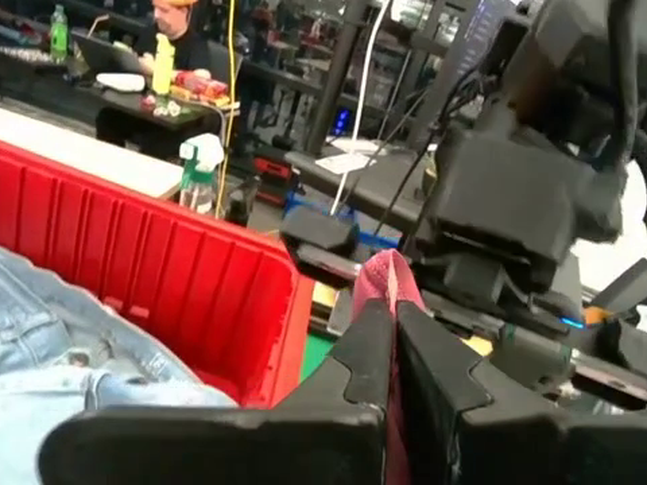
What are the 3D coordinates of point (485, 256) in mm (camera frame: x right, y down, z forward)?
(69, 6, 184)

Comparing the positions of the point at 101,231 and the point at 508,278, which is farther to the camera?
the point at 101,231

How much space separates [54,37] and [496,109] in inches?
86.58

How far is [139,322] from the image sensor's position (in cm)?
52.1

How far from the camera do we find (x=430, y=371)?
6.9 cm

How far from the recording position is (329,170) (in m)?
1.029

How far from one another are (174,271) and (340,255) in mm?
324

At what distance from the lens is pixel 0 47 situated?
173.4cm

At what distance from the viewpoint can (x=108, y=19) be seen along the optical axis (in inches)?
80.66

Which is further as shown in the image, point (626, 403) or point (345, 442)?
point (626, 403)

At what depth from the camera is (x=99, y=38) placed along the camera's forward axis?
6.317 feet

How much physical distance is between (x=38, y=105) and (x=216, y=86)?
0.736 meters

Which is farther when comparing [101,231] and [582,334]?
[101,231]

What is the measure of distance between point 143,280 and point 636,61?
1.575 feet

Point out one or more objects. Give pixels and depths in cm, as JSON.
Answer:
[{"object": "red garment", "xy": [383, 286], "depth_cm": 10.8}, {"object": "basket wall", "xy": [144, 249], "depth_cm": 48.1}]

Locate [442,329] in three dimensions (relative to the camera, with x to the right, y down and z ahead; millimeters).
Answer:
(24, 18, 87)

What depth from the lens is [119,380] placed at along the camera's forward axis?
0.418 metres

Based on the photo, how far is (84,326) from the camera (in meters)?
0.492
